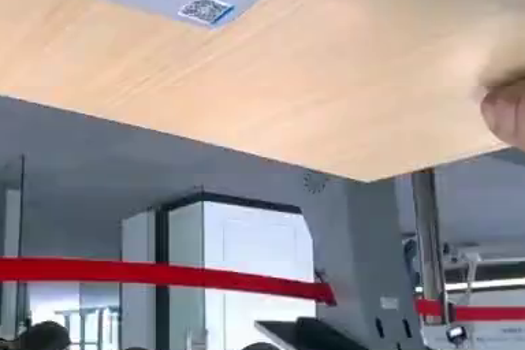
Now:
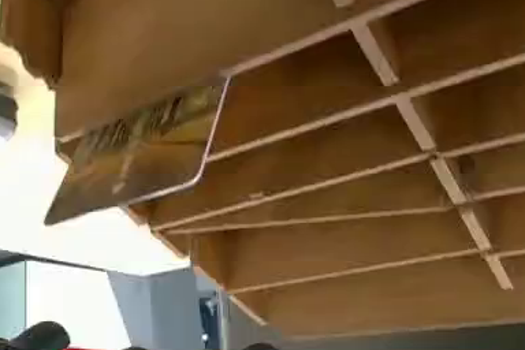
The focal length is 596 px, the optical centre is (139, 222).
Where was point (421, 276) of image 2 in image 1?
out of view
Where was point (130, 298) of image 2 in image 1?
[325, 231]
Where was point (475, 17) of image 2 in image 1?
out of view
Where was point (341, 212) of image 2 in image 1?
out of view
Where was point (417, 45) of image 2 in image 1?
out of view
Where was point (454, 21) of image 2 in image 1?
out of view
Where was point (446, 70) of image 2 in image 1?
out of view
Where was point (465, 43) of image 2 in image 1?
out of view
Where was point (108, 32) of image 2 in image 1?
out of view
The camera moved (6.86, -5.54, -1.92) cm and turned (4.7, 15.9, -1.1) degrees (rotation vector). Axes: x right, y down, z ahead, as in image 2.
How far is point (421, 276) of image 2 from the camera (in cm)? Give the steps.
Match in image 1: out of view, so can't triangulate
Depth ≈ 22.9 cm
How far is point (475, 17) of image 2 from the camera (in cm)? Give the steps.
Match in image 1: out of view, so can't triangulate
Depth ≈ 14.0 cm
